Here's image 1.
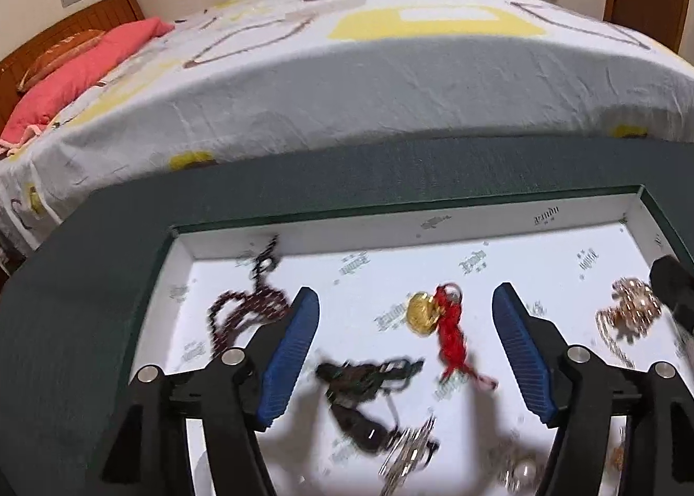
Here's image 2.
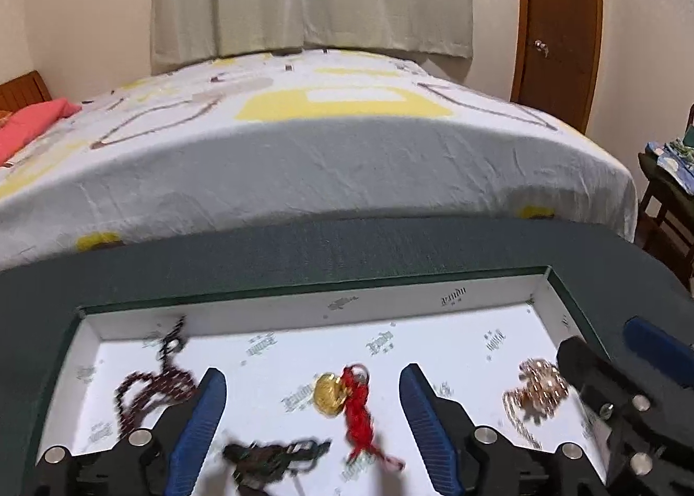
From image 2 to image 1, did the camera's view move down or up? Down.
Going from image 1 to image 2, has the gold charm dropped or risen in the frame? Dropped.
